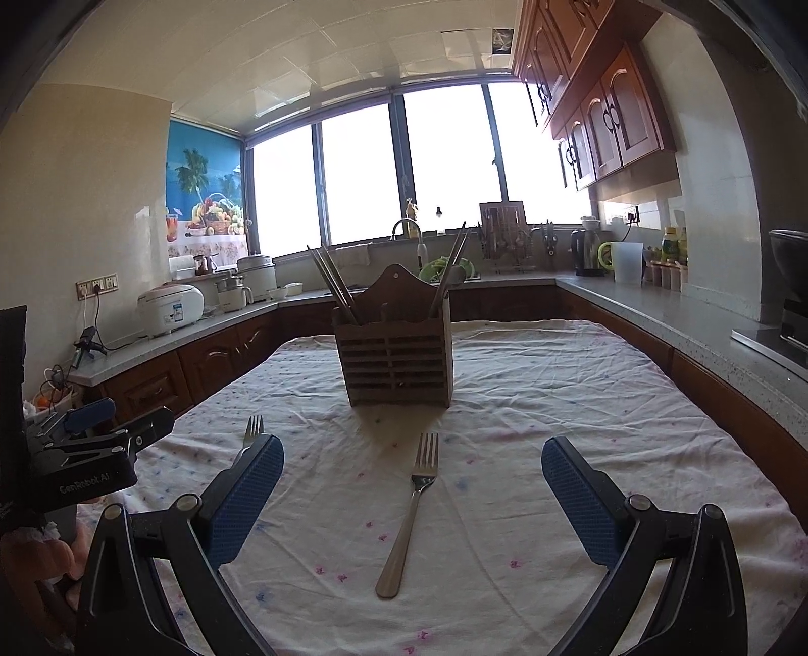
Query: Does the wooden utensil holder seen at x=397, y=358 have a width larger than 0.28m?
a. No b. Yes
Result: a
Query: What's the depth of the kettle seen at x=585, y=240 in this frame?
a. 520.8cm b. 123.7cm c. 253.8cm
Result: b
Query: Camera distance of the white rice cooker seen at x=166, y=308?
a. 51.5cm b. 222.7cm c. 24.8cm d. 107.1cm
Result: d
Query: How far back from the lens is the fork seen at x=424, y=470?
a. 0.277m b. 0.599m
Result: a
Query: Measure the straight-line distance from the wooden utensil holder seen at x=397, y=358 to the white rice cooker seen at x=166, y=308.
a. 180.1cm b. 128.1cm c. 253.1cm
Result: b
